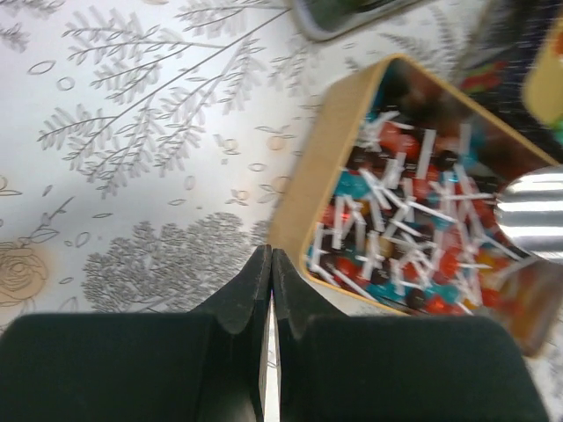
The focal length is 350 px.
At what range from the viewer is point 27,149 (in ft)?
0.518

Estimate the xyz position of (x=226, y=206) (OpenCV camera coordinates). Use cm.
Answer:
(-2.7, -0.4, 19.1)

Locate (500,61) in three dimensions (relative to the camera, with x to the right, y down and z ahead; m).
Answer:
(0.139, -0.093, 0.209)

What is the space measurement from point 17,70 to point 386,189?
0.194 meters

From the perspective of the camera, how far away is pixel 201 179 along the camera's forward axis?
18.5 centimetres

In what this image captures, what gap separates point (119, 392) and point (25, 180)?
0.169m

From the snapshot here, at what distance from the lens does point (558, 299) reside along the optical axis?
0.226 m

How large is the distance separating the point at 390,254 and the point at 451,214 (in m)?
0.051

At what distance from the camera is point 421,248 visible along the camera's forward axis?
0.213 metres

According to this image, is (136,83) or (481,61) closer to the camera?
(136,83)

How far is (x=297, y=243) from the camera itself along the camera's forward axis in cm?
15.6

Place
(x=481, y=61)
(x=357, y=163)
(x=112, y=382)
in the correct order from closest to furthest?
(x=112, y=382) → (x=357, y=163) → (x=481, y=61)

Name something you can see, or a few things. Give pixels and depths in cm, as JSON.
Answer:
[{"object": "red-blue-white wrapped candies", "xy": [396, 220], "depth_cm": 20.5}]

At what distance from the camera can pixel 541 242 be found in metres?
0.193

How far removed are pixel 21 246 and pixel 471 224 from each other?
0.845ft

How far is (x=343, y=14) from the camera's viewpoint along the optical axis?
18.8 centimetres

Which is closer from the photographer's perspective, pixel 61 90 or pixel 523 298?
pixel 61 90

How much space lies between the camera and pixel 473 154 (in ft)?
0.713
